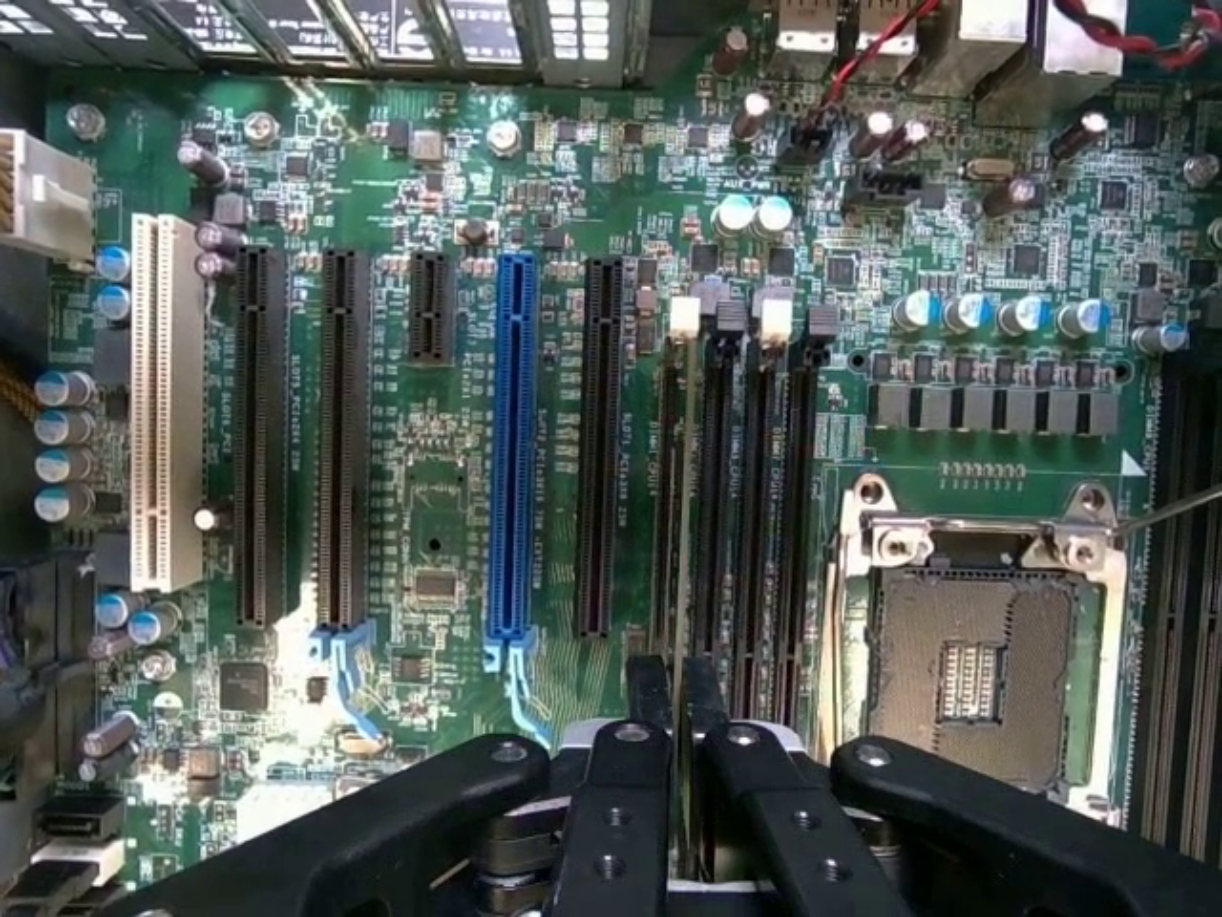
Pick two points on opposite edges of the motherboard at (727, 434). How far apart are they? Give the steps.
Physical size ≈ 26.8 cm
Opposite edges: (46, 476), (1157, 408)
Size in the image = √((1157 − 46)² + (476 − 408)²) = 1113 px
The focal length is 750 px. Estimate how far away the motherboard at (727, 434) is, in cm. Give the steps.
Distance from the camera = focal length × physical size ÷ size in the image = 750 × 26.8 ÷ 1113 = 18.1 cm
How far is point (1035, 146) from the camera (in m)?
0.180
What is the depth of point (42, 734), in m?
0.165
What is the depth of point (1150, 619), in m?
0.187
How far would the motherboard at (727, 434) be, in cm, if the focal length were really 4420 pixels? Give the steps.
Distance from the camera = focal length × physical size ÷ size in the image = 4420 × 26.8 ÷ 1113 = 106.4 cm
